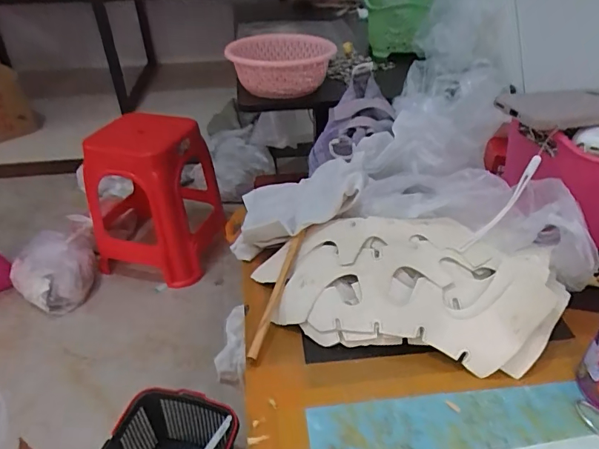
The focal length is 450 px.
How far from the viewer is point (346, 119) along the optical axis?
829 millimetres

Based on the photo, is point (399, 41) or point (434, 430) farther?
point (399, 41)

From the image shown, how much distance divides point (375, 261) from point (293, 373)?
132 millimetres

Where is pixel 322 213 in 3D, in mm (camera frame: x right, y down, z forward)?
(25, -12, 496)

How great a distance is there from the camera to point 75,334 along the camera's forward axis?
139.6cm

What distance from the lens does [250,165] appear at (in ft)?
6.505

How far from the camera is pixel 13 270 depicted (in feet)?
4.886

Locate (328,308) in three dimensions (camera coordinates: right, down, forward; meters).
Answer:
(0.027, 0.078, 0.412)

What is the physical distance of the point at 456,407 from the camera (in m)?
0.348

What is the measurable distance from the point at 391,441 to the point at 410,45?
3.461 ft

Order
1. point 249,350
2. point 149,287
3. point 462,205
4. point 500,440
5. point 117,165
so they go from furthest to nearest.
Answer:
point 149,287 → point 117,165 → point 462,205 → point 249,350 → point 500,440

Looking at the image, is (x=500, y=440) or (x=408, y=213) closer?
(x=500, y=440)

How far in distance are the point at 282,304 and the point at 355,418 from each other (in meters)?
0.123

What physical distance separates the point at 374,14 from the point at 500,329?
1.037 m

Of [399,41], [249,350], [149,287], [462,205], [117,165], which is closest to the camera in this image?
[249,350]

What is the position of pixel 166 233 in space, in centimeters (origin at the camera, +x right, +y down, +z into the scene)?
(-45.0, 3.1, 150.9)

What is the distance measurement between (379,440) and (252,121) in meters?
1.856

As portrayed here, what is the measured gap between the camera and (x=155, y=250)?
151.0 centimetres

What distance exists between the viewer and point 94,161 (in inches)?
53.22

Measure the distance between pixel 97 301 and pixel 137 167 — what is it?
0.480m

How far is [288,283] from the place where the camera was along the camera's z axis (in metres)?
0.441

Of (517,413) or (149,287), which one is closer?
(517,413)

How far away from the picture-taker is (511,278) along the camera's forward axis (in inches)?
15.50
